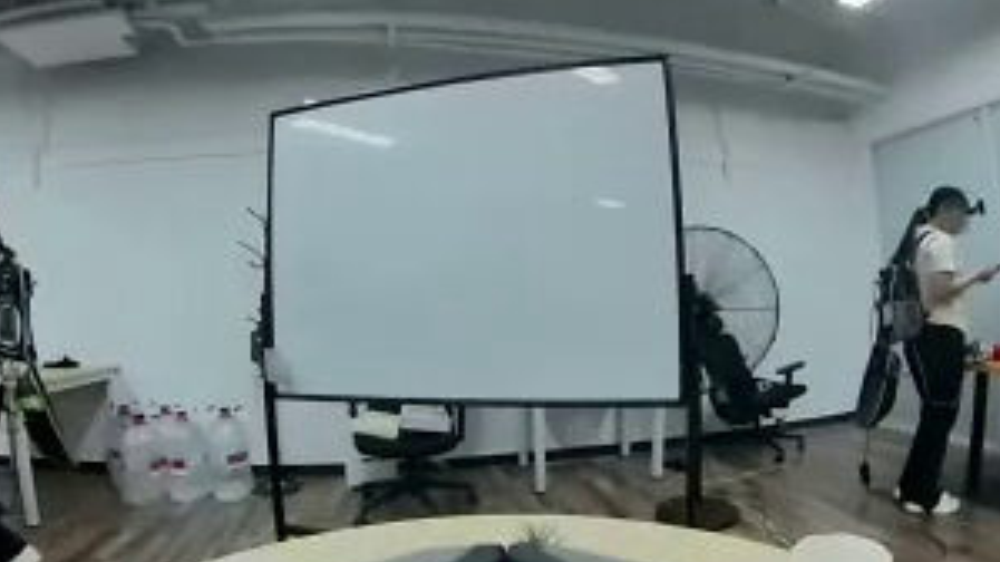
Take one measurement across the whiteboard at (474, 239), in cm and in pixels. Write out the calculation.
Actual size ≈ 86.9 cm
Edges: (474, 81), (474, 403)
Size in the image = 403 − 81 = 322 px
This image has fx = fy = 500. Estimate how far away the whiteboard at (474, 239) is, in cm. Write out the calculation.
Depth = focal length × actual size ÷ size in the image = 500 × 86.9 ÷ 322 = 134.9 cm
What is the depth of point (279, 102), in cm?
308.9
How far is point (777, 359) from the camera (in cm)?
361.3
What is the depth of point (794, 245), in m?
3.667
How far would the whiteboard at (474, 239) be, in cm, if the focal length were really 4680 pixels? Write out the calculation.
Depth = focal length × actual size ÷ size in the image = 4680 × 86.9 ÷ 322 = 1263.0 cm
